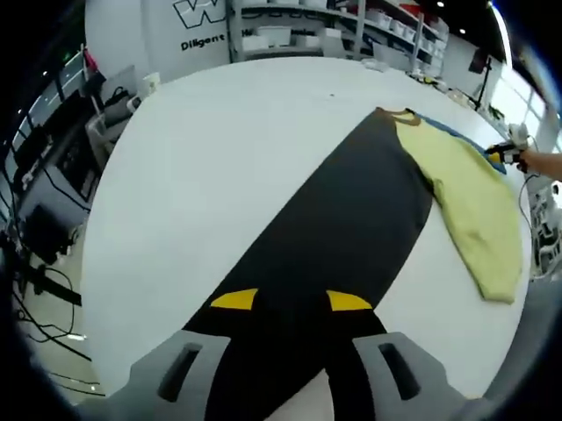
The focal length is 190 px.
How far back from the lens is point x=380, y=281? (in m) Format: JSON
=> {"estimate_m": 0.126}
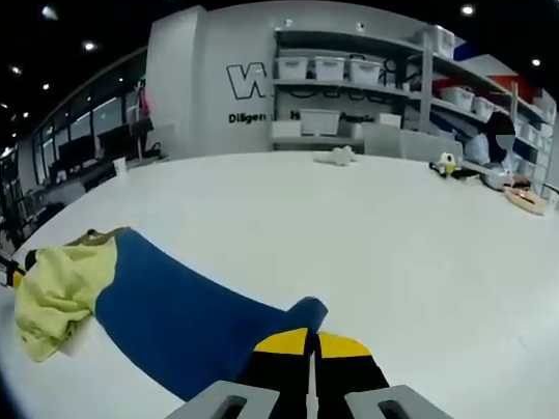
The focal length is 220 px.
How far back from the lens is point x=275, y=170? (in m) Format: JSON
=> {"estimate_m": 0.671}
